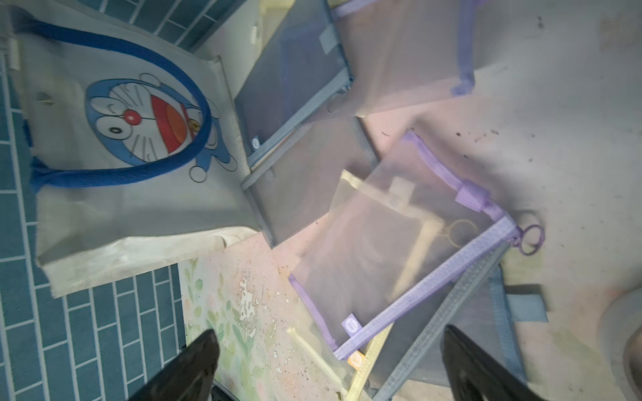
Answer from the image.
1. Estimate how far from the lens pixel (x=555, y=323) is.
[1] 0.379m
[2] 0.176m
[2] 0.176m
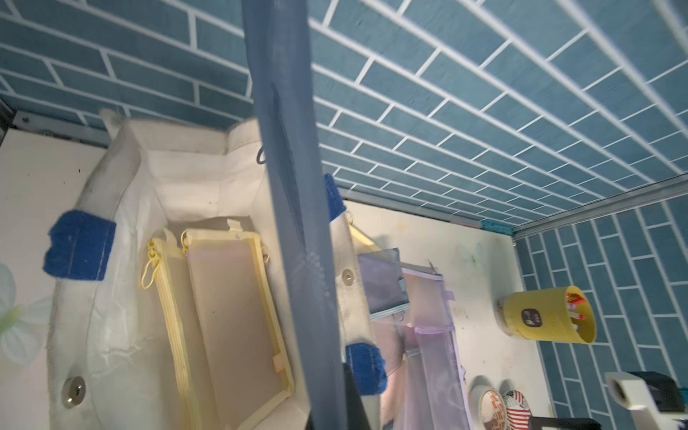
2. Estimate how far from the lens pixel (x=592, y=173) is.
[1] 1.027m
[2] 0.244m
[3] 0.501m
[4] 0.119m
[3] 0.501m
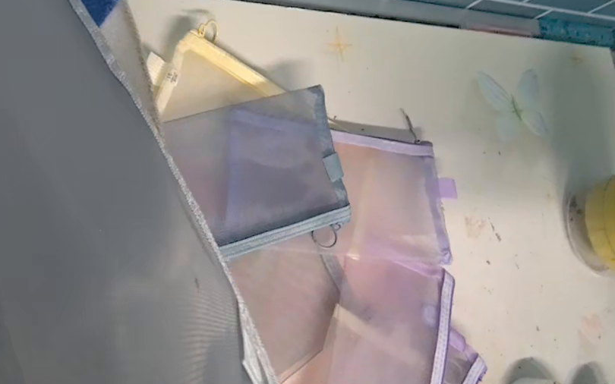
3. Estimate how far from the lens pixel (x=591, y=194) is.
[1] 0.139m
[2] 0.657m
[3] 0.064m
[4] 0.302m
[2] 0.657m
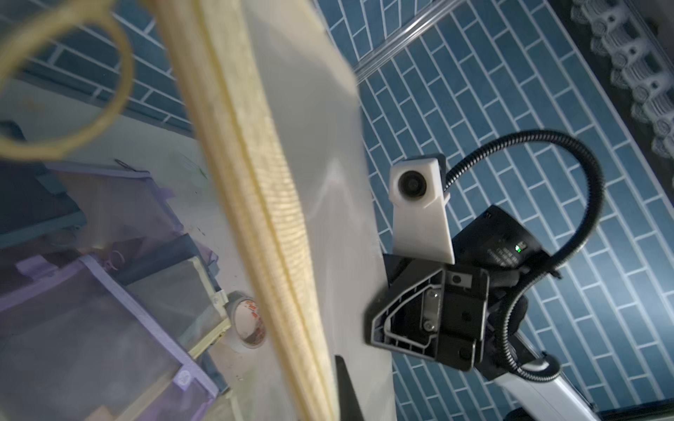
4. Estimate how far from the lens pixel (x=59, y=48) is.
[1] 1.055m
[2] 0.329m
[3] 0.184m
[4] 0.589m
[2] 0.329m
